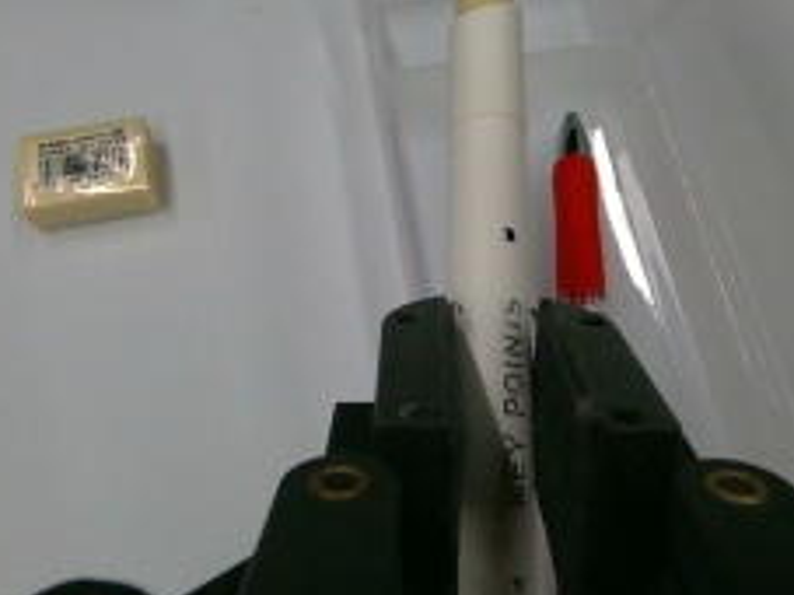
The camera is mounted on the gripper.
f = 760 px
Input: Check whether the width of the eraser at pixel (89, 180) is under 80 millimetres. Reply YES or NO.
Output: YES
